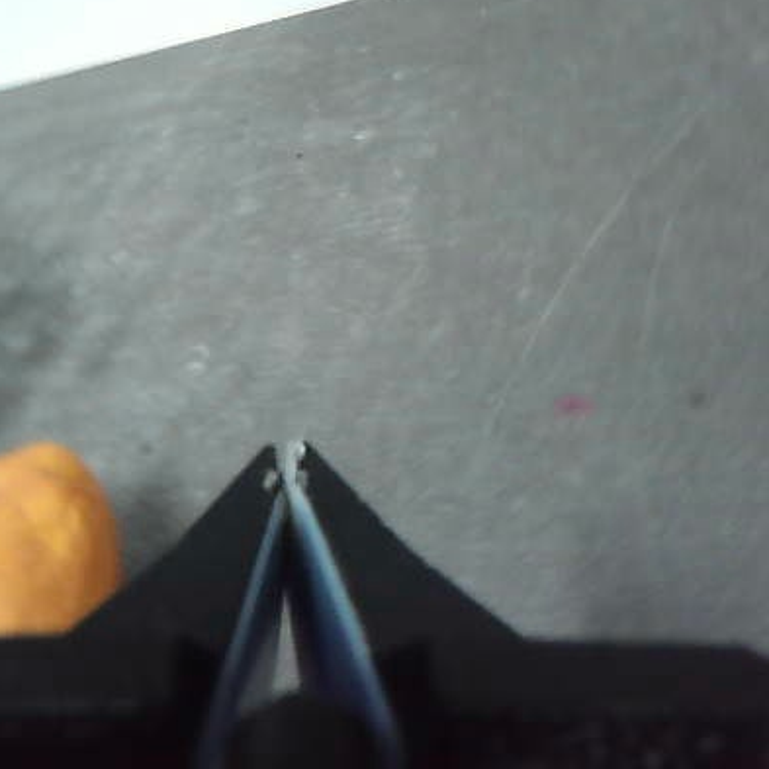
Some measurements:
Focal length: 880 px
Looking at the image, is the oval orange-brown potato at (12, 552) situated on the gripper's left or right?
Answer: Left.
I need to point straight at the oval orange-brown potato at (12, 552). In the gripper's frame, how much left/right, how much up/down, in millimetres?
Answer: Left 68 mm / down 67 mm.
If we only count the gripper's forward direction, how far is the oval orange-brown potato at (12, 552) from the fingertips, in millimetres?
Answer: 67 mm.
